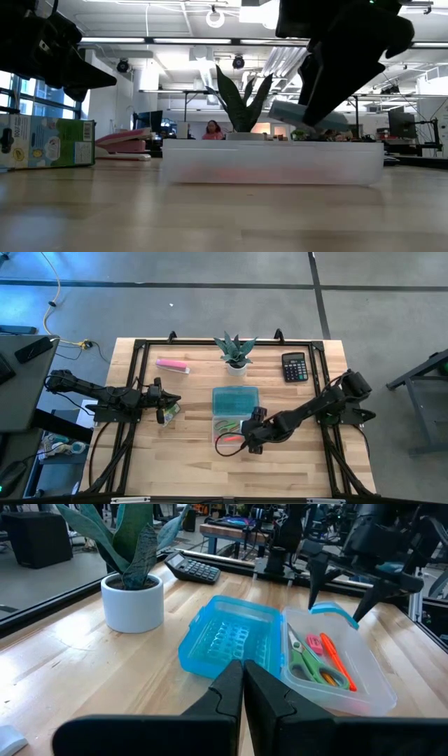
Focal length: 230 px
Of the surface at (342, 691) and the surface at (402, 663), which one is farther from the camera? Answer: surface at (402, 663)
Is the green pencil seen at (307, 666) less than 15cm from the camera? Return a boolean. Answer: false
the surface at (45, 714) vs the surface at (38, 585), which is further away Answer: surface at (38, 585)
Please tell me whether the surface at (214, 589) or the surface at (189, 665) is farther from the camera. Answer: surface at (214, 589)
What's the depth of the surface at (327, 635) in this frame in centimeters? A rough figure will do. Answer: 44
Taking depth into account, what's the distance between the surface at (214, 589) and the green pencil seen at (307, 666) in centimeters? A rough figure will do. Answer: 36
